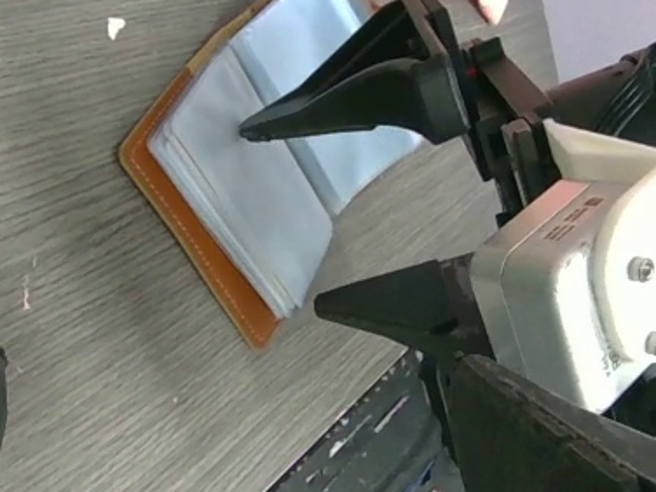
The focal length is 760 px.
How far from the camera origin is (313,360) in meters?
0.343

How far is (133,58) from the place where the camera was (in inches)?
10.73

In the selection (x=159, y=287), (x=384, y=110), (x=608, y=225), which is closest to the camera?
(x=608, y=225)

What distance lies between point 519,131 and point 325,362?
0.169 metres

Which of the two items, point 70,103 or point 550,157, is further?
point 70,103

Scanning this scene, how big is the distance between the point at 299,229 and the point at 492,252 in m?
0.169

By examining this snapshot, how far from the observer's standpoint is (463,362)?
0.473 feet

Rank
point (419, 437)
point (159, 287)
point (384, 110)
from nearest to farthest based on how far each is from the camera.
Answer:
point (384, 110), point (159, 287), point (419, 437)

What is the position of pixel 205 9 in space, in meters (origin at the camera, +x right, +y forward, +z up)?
(-0.051, 0.310, 0.097)

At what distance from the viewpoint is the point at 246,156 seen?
304mm

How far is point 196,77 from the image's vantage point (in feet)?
0.949

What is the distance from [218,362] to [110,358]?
54mm

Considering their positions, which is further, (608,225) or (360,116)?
(360,116)

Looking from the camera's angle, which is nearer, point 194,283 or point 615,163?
point 615,163

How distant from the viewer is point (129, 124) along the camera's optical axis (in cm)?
26.8

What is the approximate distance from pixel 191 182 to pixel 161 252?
28mm

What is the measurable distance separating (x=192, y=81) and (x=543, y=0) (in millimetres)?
515

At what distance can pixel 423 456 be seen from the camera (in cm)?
41.4

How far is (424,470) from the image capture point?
41.0 cm

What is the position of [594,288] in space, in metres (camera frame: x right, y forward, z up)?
(0.055, 0.165, -0.009)

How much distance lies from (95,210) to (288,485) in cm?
14.7

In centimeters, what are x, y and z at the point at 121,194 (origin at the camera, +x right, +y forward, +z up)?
(-7.3, 26.0, 1.8)

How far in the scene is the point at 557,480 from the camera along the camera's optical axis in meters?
0.103
